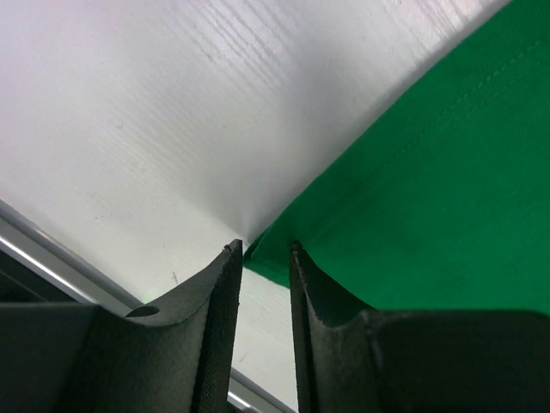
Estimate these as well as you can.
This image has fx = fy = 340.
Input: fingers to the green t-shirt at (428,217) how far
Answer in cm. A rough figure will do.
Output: 7 centimetres
